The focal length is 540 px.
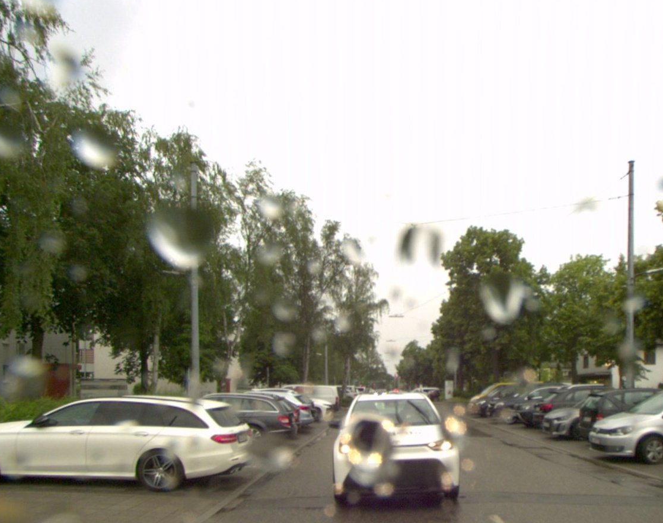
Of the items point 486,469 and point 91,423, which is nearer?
point 91,423

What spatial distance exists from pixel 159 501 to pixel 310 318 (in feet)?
117

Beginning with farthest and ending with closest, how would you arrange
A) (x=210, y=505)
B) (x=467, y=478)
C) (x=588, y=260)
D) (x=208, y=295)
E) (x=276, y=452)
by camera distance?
(x=588, y=260), (x=208, y=295), (x=276, y=452), (x=467, y=478), (x=210, y=505)

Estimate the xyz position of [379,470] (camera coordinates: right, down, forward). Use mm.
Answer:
(598, 2580, 6331)

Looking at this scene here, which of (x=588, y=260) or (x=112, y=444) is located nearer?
(x=112, y=444)

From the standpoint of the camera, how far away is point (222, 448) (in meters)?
8.22

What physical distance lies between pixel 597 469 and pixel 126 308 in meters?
24.3

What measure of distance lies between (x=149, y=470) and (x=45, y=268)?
25.2 feet

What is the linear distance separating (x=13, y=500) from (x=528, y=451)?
1176 centimetres

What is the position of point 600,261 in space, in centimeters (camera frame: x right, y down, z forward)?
(2068, -7, 4081)

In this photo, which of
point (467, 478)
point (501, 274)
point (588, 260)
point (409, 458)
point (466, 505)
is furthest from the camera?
point (588, 260)

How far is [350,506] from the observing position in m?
6.33

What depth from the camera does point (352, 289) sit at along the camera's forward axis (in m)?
53.4

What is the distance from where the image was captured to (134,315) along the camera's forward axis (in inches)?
1228

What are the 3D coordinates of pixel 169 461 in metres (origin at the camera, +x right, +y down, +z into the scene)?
(-2.46, 3.04, 8.05)

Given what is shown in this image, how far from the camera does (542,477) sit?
9.26 metres

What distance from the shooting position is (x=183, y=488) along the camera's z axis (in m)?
9.03

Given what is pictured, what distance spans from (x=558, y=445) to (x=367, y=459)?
35.2 ft

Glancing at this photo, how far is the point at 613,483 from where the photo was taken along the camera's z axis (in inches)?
344

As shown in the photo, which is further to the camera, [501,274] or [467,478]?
[501,274]

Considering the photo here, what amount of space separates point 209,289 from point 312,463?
50.8 feet

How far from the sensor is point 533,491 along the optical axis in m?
7.90

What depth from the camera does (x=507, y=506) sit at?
6766 mm
